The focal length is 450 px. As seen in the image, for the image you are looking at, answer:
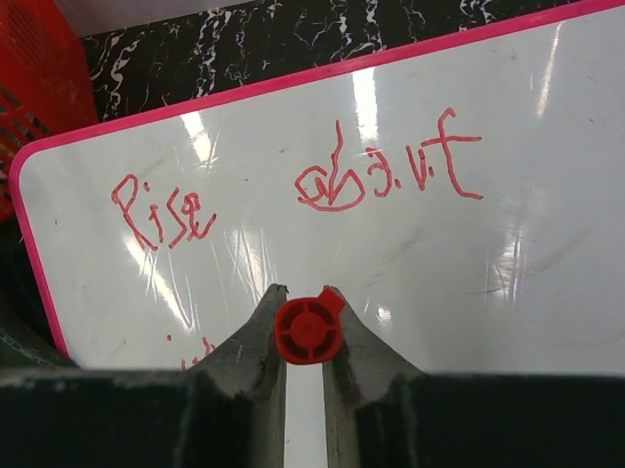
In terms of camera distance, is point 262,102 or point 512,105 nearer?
point 512,105

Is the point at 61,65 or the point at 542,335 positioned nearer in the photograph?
the point at 542,335

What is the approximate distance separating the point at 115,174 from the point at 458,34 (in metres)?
0.19

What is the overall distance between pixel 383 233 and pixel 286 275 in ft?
0.18

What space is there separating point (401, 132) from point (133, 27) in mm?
587

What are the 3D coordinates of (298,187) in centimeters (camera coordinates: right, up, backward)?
(-0.7, 2.4, -23.1)

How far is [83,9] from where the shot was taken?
63.2 centimetres

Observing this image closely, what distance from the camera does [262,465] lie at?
0.06 metres

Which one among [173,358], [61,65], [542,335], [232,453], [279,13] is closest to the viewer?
[232,453]

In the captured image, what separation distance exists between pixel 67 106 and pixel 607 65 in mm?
473

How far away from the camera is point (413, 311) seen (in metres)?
0.23

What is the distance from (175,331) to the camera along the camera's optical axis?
25.6cm

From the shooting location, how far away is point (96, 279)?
26.0 centimetres

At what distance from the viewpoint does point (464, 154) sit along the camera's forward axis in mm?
213

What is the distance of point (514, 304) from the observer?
0.22 metres

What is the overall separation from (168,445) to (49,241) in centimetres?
27.1

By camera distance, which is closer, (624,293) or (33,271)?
(624,293)

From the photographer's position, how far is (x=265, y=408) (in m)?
0.06

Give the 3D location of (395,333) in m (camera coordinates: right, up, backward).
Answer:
(0.044, -0.052, -0.233)

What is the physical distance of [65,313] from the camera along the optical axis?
0.875 ft

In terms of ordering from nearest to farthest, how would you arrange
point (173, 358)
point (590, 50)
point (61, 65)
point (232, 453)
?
point (232, 453), point (590, 50), point (173, 358), point (61, 65)

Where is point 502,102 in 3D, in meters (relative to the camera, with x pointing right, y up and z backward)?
(0.087, 0.061, -0.206)

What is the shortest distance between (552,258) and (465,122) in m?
0.08
